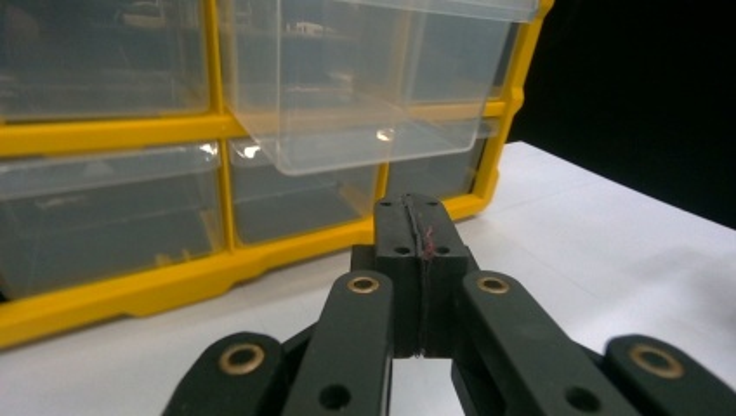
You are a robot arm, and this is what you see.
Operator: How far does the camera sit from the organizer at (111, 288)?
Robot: Roughly 21.7 cm.
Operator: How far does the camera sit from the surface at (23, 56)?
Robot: Roughly 15.8 cm.
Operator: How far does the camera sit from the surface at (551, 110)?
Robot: Roughly 118.3 cm.
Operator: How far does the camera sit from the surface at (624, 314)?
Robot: Roughly 29.0 cm.
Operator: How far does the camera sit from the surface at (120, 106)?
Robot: Roughly 18.3 cm.
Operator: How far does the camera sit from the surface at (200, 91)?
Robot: Roughly 20.0 cm.
